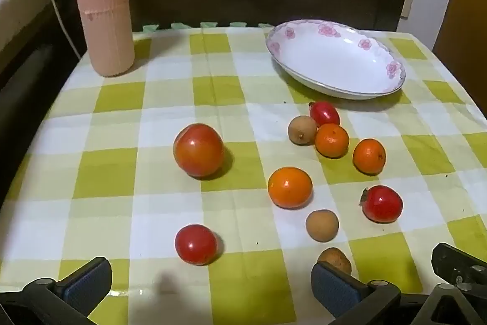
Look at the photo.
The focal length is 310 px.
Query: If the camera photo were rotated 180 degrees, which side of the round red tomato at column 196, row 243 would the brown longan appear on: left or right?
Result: left
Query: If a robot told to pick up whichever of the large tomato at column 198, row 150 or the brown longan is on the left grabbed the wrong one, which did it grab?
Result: the brown longan
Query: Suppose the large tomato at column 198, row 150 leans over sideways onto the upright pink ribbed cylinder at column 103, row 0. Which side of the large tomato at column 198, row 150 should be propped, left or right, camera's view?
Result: left
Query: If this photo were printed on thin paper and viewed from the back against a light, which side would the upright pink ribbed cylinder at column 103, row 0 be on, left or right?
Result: right
